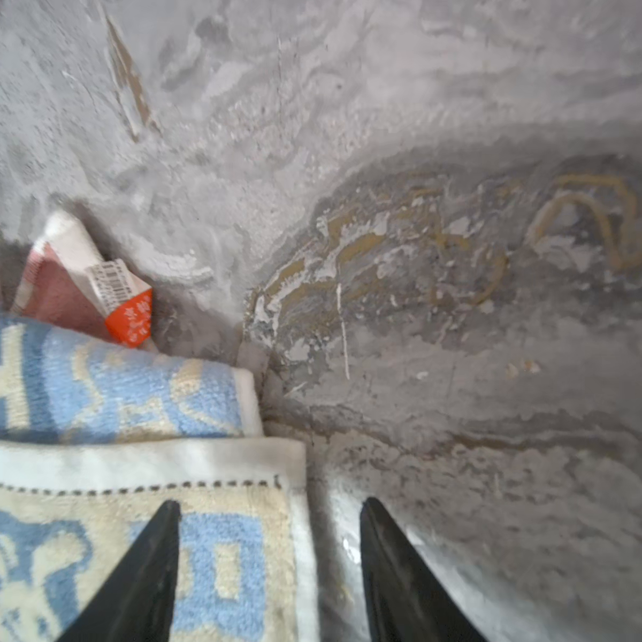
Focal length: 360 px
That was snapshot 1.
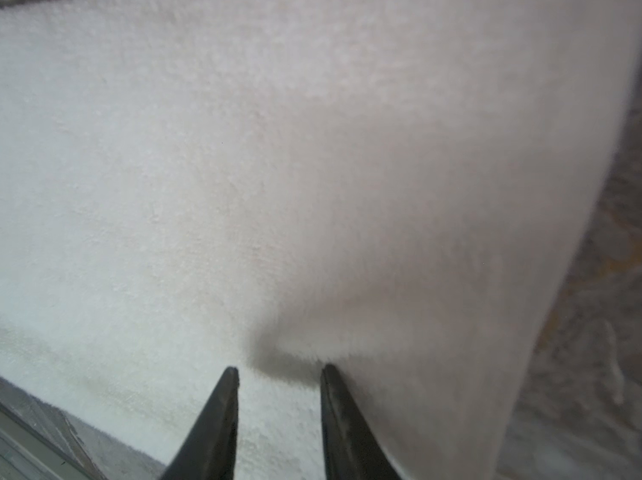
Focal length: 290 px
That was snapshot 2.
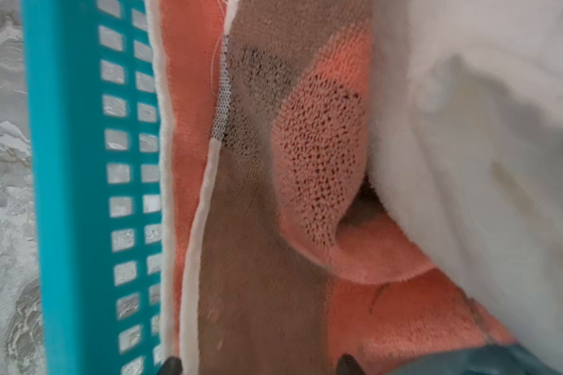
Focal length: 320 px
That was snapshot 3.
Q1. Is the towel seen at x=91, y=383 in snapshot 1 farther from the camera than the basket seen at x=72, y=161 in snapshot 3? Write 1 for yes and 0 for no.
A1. 1

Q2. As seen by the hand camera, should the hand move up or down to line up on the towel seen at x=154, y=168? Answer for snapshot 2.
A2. Up

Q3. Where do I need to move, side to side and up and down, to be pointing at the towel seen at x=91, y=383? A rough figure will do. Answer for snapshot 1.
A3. Left 6cm / up 2cm

